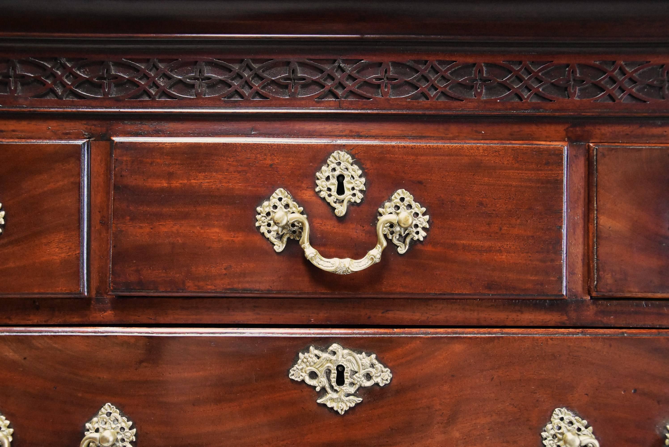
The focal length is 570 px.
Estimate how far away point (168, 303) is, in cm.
42.7
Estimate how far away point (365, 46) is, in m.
0.431
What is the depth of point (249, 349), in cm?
42.6
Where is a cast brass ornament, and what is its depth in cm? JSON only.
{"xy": [297, 227], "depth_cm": 41.7}
